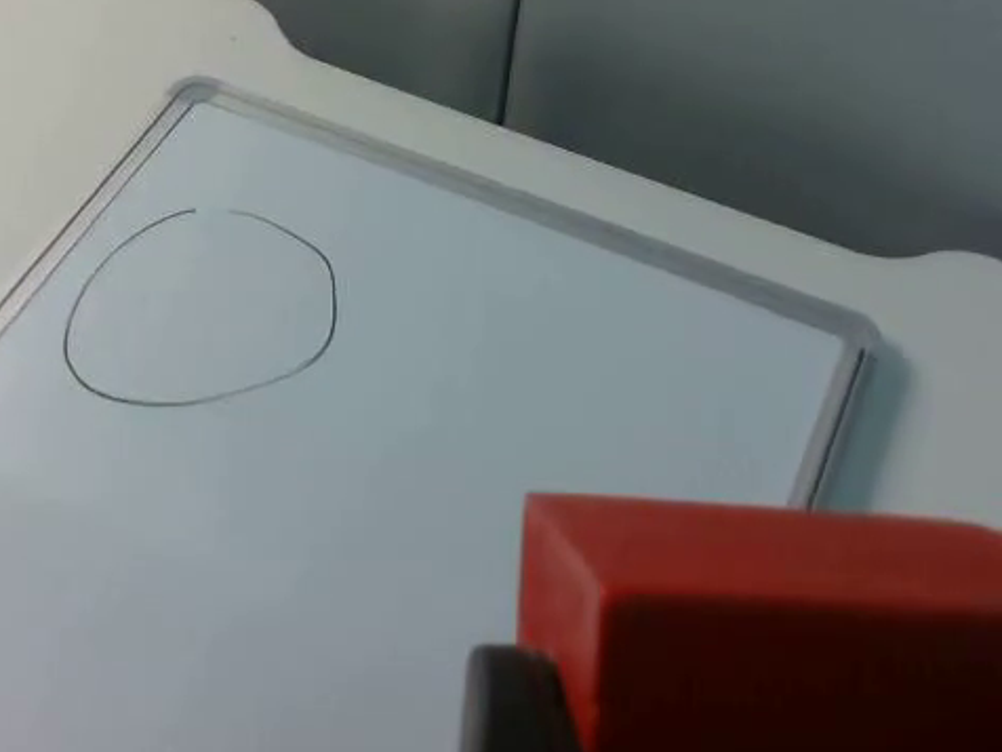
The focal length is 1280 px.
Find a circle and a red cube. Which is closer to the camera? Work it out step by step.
Circle: at (201, 308), depth: about 62.8 cm
Red cube: at (784, 662), depth: about 9.5 cm
Compare the depths: 9.5 < 62.8
Answer: red cube
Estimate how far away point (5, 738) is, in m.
0.50
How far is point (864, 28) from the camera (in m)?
0.64
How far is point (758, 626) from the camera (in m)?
0.10
